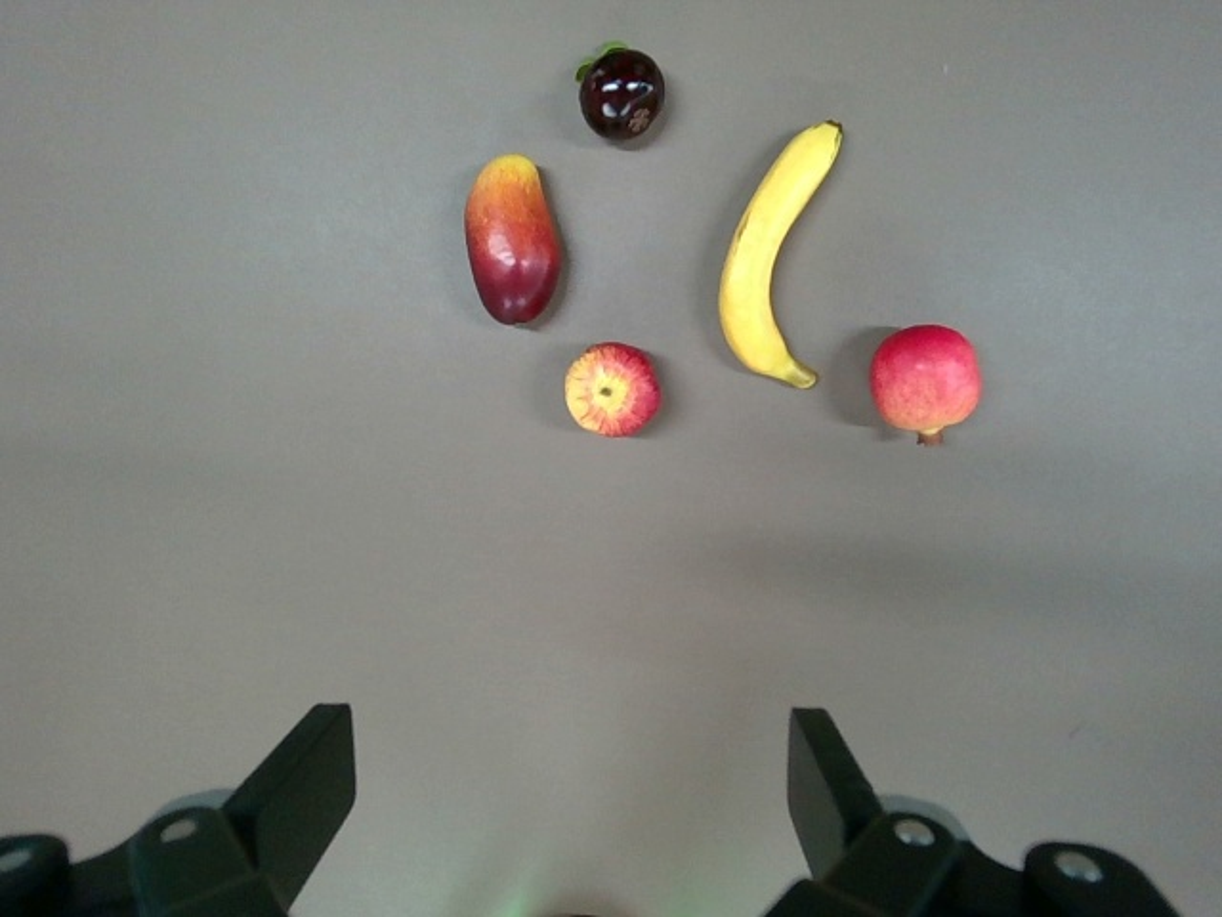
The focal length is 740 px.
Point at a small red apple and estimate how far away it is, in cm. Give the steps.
Position in the image: (611, 388)
Opposite edges: (564, 389), (659, 389)
Apparent size = 659 - 564 = 95 px
Real size ≈ 6.9 cm
Depth = focal length * real size / apparent size = 740 * 6.9 / 95 = 53.7 cm
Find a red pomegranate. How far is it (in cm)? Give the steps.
Position in the image: (927, 379)
Opposite edges: (874, 353), (977, 404)
Apparent size = sqrt((977 - 874)^2 + (404 - 353)^2) = 115 px
Real size ≈ 7.9 cm
Depth = focal length * real size / apparent size = 740 * 7.9 / 115 = 50.8 cm
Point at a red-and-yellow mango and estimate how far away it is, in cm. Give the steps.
Position in the image: (512, 237)
Opposite edges: (492, 160), (532, 320)
Apparent size = sqrt((532 - 492)^2 + (320 - 160)^2) = 165 px
Real size ≈ 11.6 cm
Depth = focal length * real size / apparent size = 740 * 11.6 / 165 = 52.0 cm
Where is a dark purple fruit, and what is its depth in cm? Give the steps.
Position in the image: (621, 92)
Opposite edges: (579, 94), (663, 94)
Apparent size = 663 - 579 = 84 px
Real size ≈ 5.9 cm
Depth = focal length * real size / apparent size = 740 * 5.9 / 84 = 52.0 cm
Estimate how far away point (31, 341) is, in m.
0.628
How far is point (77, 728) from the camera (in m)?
0.701
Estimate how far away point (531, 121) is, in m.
0.563
